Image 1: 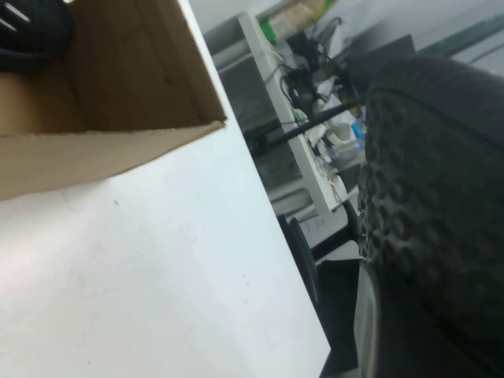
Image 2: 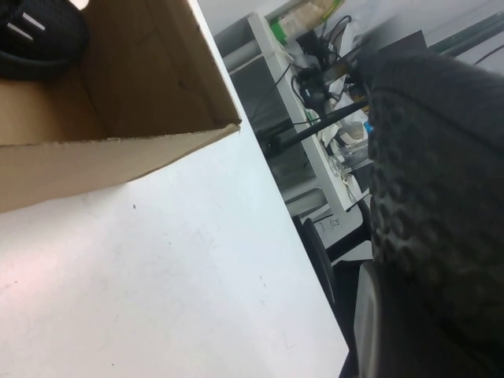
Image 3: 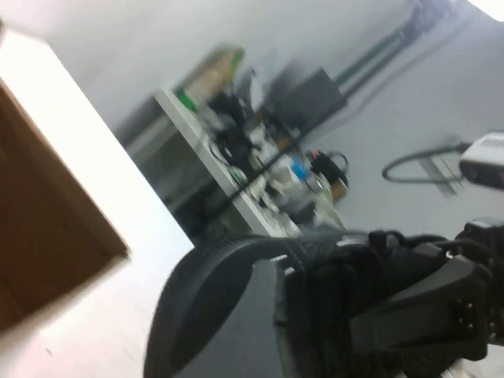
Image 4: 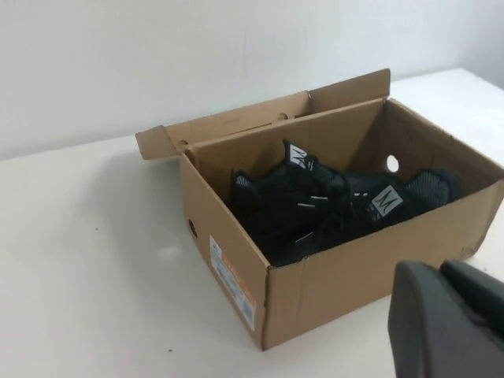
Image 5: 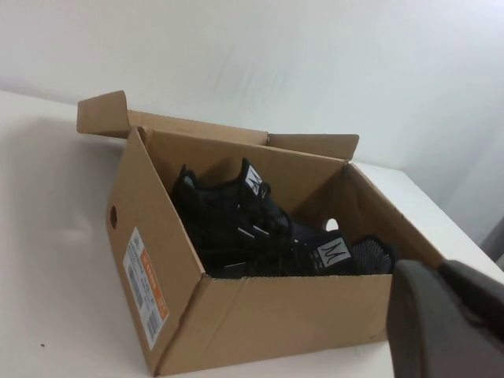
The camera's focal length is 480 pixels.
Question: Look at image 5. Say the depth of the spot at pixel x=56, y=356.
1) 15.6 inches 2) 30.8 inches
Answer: 1) 15.6 inches

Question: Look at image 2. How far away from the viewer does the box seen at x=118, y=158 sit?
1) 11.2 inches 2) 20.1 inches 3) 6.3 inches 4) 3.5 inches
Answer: 1) 11.2 inches

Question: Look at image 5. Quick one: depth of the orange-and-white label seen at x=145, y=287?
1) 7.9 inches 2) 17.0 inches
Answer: 2) 17.0 inches

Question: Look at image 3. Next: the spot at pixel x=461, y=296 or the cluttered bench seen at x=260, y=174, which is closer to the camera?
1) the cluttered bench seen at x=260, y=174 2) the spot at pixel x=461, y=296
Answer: 2) the spot at pixel x=461, y=296

